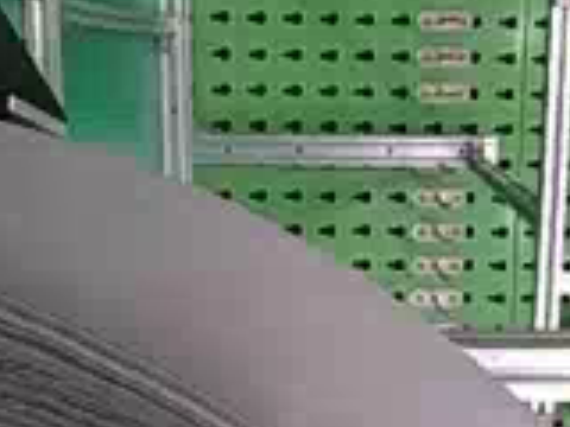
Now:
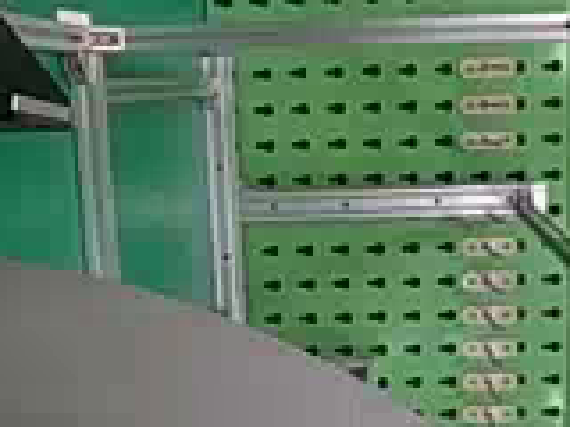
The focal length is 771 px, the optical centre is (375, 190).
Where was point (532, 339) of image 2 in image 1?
[478, 291]
